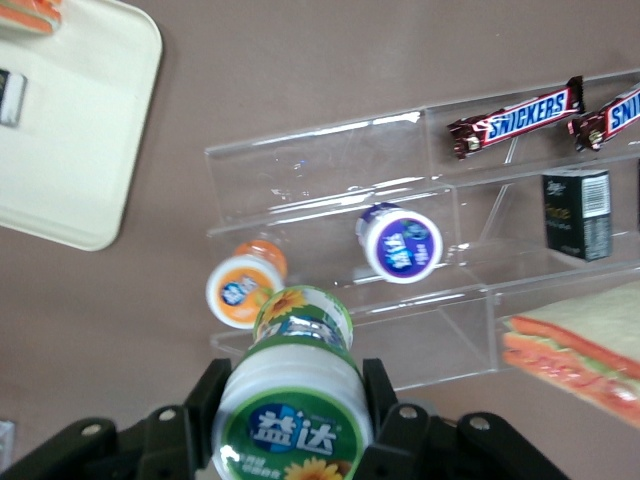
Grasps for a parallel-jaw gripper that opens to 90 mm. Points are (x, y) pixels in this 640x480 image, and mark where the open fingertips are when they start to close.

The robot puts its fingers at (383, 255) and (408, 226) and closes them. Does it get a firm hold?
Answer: No

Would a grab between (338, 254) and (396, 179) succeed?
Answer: No

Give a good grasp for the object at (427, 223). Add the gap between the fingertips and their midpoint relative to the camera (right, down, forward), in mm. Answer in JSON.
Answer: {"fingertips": [[365, 276], [425, 204]], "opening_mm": 76, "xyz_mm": [58, 0, 313]}

